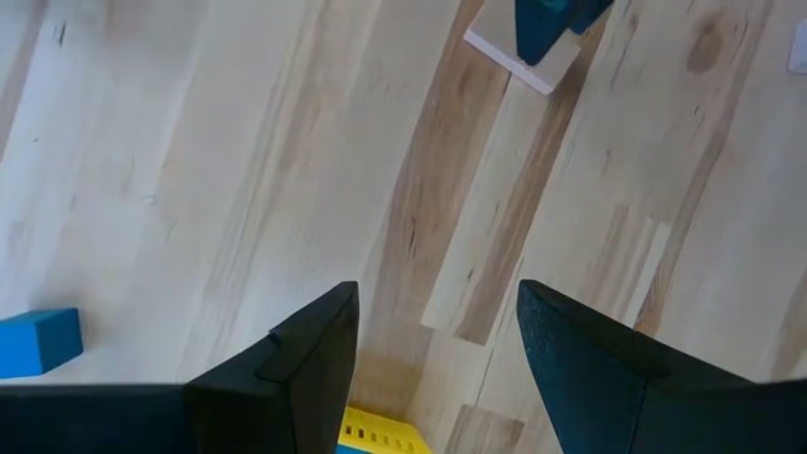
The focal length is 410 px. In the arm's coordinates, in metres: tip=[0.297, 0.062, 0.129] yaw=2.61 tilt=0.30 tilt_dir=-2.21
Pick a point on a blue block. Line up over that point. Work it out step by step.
Blue block: at (40, 334)
Spot straight below the gripper: (416, 251)
Gap right in the picture ≈ -0.209 m
Gap up in the picture ≈ -0.042 m
Picture right, in the arm's axes = (cos(yaw), sin(yaw)) = (cos(2.61), sin(2.61)) = (-0.862, 0.507)
Picture up, in the arm's axes = (-sin(yaw), cos(yaw)) = (-0.507, -0.862)
Move = gap right × picture right + gap up × picture up = -0.209 × (-0.862, 0.507) + (-0.042) × (-0.507, -0.862) = (0.201, -0.070) m
Target = tip + move = (0.297, 0.062) + (0.201, -0.070) = (0.498, -0.008) m
Length of the move = √(0.201² + (-0.070)²) = 0.213 m
Lined up to begin with (within 0.02 m)? 0.213 ≥ 0.02, so no
